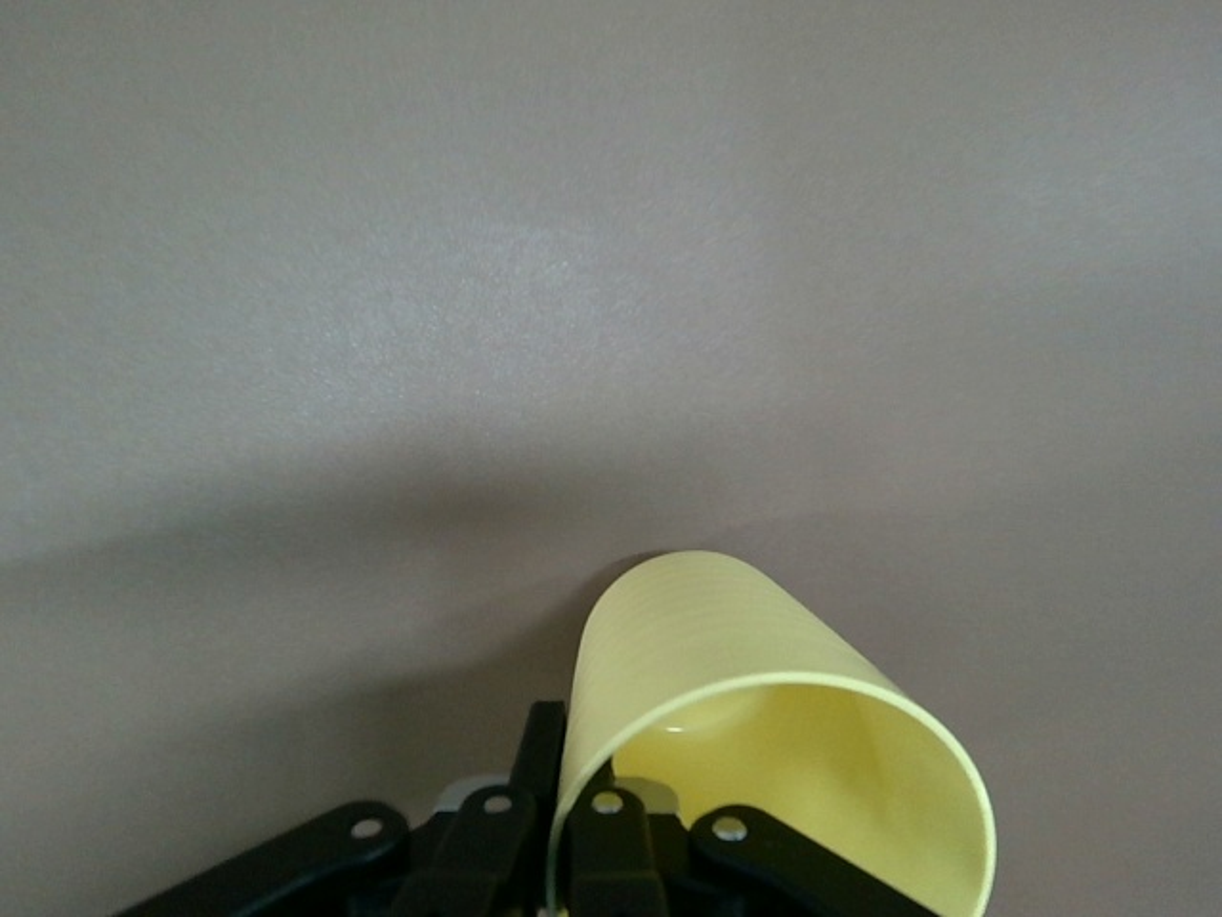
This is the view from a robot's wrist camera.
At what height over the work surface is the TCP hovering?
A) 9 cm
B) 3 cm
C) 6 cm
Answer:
B) 3 cm
